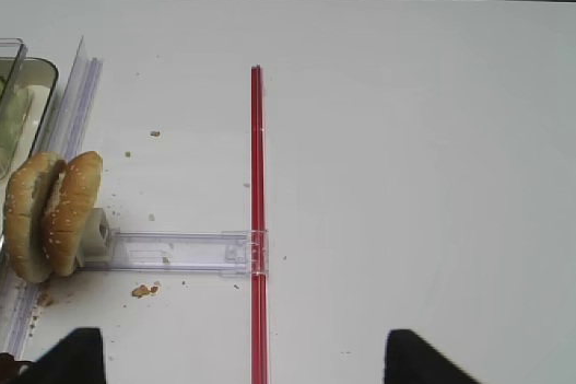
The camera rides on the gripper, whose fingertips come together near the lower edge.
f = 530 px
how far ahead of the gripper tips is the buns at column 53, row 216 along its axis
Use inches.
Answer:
roughly 8.5 in
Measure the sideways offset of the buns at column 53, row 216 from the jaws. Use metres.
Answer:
0.119 m left
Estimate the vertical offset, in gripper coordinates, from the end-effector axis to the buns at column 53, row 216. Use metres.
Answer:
0.046 m down
